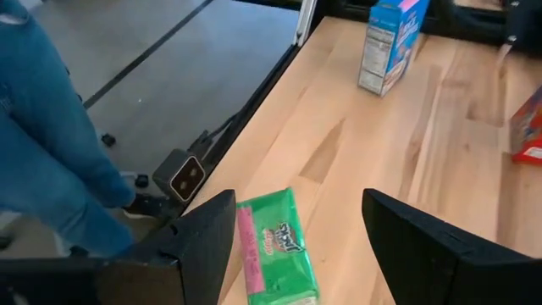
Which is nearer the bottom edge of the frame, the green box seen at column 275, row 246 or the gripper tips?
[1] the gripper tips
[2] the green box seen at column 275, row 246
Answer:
2
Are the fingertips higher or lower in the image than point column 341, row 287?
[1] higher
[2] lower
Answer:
1
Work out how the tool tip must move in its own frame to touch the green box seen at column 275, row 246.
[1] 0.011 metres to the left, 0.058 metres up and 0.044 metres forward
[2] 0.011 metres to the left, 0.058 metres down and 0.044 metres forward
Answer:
2
